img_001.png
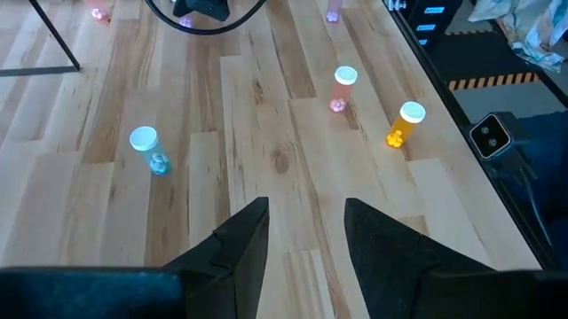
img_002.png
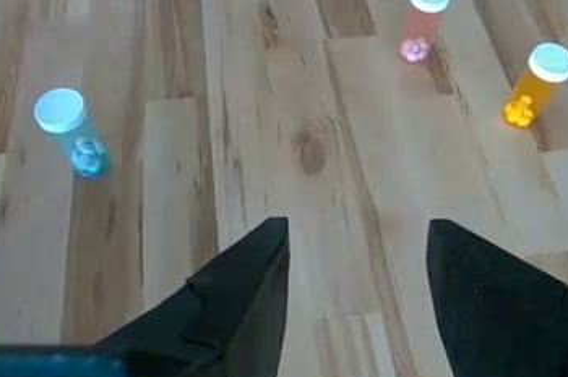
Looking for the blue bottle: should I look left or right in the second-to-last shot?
Left.
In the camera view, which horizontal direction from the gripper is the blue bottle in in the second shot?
Left.
